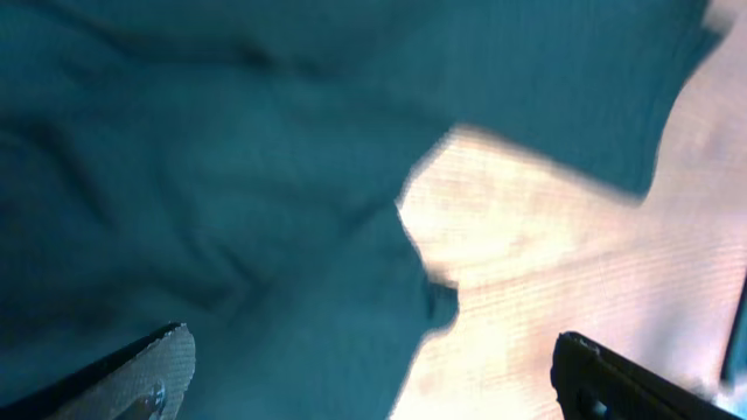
sideways and up-down gripper shift to the dark fabric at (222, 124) = Left 72 mm, then up 30 mm.
the dark fabric distance from viewpoint = 180 mm.
